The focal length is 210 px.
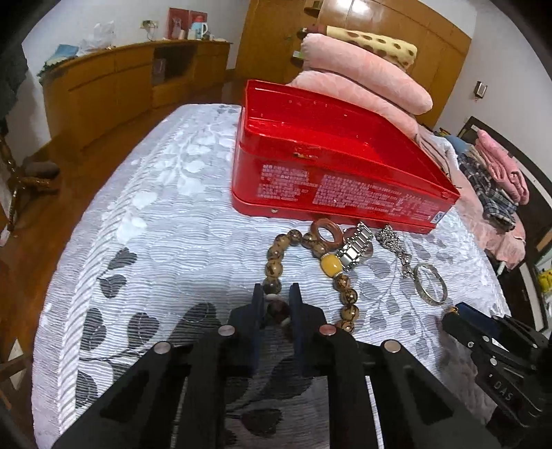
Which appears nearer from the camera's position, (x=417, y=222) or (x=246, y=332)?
(x=246, y=332)

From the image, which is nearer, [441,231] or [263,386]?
[263,386]

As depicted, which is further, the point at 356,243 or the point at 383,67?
the point at 383,67

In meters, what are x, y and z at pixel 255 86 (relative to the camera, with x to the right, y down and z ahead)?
(-0.030, -0.222, 0.260)

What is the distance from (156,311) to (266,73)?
3888mm

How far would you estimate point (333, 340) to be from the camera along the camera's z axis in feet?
0.229

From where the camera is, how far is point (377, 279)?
154 mm

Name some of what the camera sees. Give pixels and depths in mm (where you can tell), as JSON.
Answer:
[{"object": "open red tin", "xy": [328, 193], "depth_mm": 155}, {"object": "wooden ring", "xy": [326, 231]}, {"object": "brown bead bracelet", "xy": [272, 266]}]

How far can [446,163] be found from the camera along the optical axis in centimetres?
67.3

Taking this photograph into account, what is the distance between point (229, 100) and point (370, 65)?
1.544 meters

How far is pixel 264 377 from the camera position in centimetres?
9.3

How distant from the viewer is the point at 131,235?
0.126 m

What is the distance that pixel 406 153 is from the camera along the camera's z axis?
0.265 metres

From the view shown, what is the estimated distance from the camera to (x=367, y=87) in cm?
69.6

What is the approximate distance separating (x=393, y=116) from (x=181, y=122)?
905 millimetres

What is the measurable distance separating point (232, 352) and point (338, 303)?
0.283 ft

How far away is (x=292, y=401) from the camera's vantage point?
87 mm

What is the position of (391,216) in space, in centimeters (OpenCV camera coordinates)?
(11.1, -1.8, 18.3)
